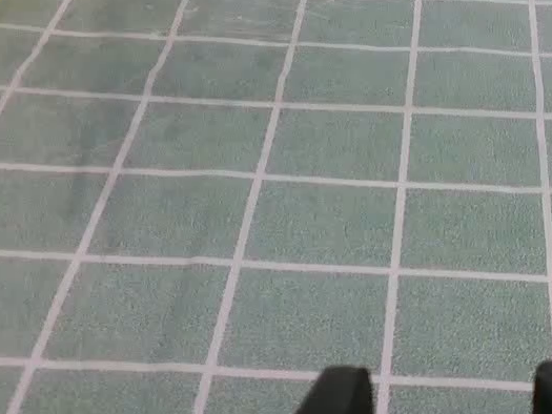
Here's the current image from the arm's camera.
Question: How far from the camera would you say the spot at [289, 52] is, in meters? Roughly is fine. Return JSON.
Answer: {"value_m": 0.38}

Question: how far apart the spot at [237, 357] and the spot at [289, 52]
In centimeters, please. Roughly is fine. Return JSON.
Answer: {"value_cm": 15}

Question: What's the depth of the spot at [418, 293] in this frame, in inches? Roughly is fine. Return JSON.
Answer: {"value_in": 11}

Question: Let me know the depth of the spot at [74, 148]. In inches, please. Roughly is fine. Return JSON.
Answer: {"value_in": 14}

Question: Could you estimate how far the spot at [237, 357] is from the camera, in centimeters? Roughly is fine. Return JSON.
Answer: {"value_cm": 27}

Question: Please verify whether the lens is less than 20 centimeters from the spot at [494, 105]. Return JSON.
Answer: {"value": false}

